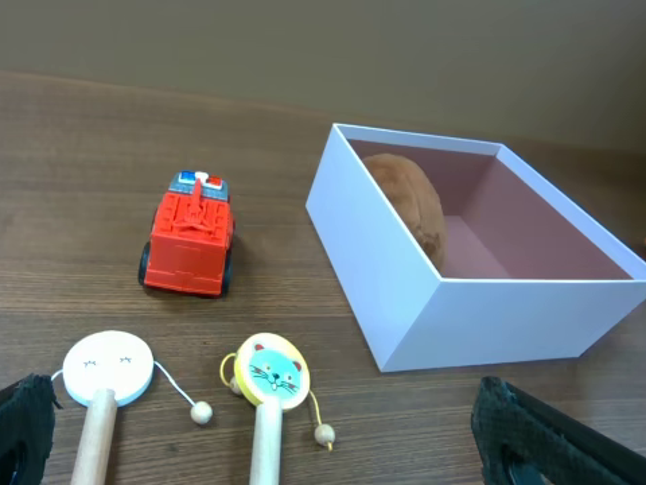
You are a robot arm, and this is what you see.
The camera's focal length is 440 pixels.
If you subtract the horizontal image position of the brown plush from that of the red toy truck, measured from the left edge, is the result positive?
no
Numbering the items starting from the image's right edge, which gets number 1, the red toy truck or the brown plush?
the brown plush
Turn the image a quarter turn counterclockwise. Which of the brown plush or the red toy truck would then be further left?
the brown plush
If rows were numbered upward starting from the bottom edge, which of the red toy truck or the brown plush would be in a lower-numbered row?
the red toy truck
